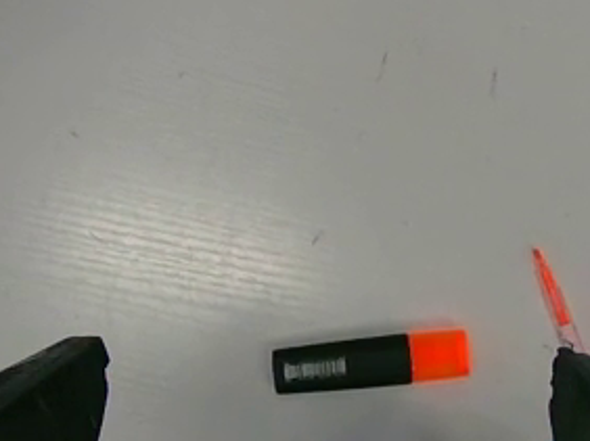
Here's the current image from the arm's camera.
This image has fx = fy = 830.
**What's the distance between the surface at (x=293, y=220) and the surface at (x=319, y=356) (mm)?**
75 mm

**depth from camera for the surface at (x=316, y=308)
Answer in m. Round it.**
0.44 m

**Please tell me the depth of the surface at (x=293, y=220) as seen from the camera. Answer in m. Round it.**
0.45 m

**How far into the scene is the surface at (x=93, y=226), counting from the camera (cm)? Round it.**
44 cm

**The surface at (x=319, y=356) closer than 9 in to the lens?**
No

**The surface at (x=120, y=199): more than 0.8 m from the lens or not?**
No

